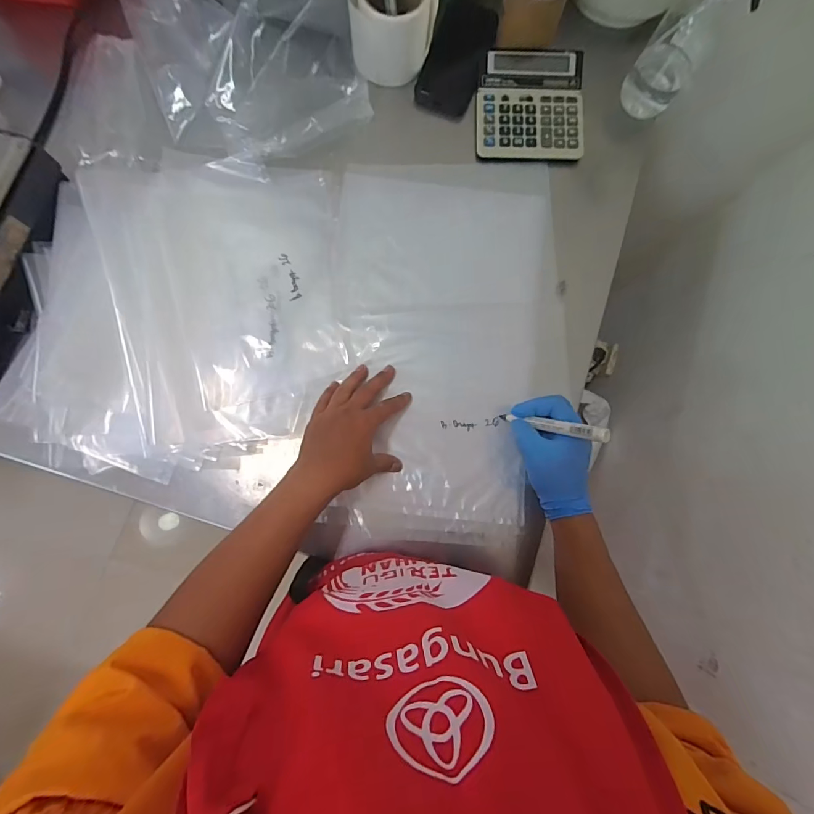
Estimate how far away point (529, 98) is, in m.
0.56
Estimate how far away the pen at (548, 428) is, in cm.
46.7
